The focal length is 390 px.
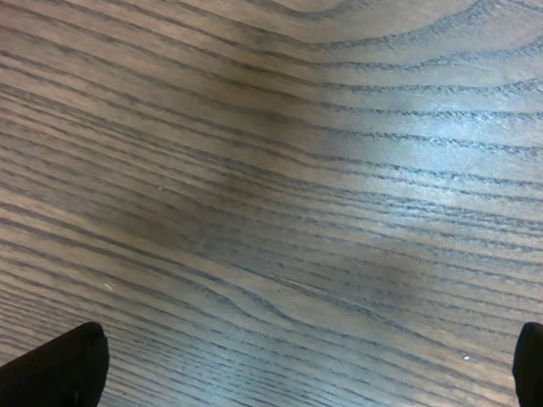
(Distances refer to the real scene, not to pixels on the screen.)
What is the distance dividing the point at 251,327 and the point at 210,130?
8.0 centimetres

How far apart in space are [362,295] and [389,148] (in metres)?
0.058

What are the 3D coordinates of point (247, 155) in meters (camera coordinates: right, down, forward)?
(-0.009, -0.018, 0.149)

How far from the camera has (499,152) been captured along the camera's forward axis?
136 millimetres

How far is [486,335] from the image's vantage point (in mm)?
145

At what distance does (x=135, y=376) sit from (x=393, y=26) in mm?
173

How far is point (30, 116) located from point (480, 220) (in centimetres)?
17.9

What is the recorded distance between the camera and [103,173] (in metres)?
0.158

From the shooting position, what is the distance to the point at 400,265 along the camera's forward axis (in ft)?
0.480

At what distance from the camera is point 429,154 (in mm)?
139

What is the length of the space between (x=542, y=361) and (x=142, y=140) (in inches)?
5.67

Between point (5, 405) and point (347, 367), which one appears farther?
point (347, 367)

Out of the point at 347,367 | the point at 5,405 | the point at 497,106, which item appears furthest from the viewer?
the point at 347,367

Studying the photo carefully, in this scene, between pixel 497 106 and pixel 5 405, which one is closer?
pixel 5 405

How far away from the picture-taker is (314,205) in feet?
0.486

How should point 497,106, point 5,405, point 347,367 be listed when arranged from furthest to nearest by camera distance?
point 347,367
point 497,106
point 5,405

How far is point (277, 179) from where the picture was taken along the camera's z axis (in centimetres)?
14.9

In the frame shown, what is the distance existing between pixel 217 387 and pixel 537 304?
13.3cm

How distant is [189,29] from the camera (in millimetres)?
146

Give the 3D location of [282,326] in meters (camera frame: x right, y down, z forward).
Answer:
(0.005, 0.050, 0.156)

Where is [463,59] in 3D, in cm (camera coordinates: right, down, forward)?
(6.9, -5.2, 13.3)

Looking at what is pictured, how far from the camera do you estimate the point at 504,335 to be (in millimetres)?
144

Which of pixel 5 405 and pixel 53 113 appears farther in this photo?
pixel 53 113
